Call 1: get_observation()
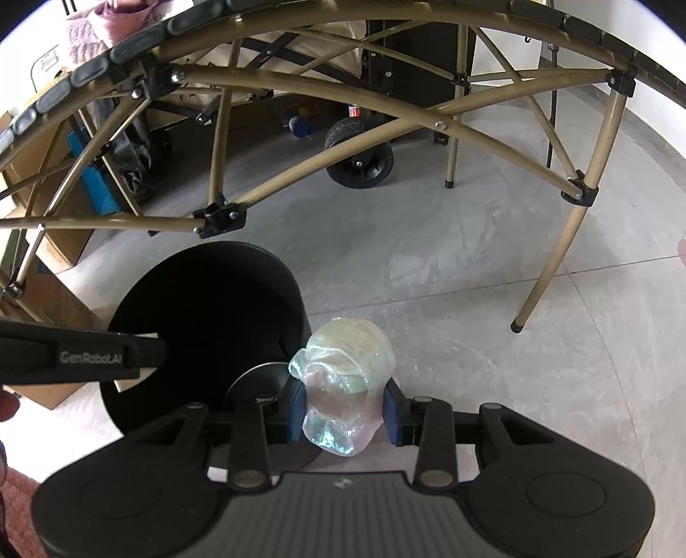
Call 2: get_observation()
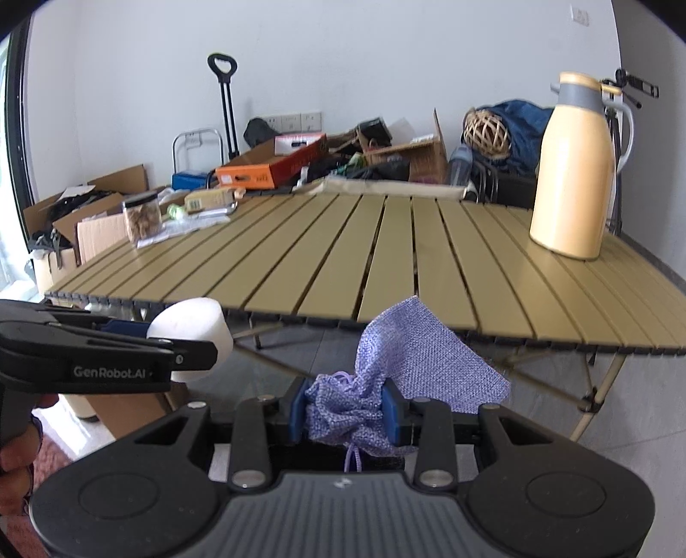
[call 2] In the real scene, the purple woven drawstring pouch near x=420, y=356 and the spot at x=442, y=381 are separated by 18 mm, point to point.
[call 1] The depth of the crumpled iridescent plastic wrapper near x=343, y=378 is 122 mm.
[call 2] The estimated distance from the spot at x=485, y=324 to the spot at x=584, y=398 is 313 mm.
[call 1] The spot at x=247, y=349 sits 489 mm from the camera.
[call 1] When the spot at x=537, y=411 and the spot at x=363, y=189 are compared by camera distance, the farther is the spot at x=363, y=189.
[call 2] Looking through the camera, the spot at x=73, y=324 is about 159 mm away.
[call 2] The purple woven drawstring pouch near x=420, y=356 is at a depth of 164 mm.
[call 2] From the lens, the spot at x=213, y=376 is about 941 mm away.
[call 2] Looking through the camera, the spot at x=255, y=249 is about 472 mm away.
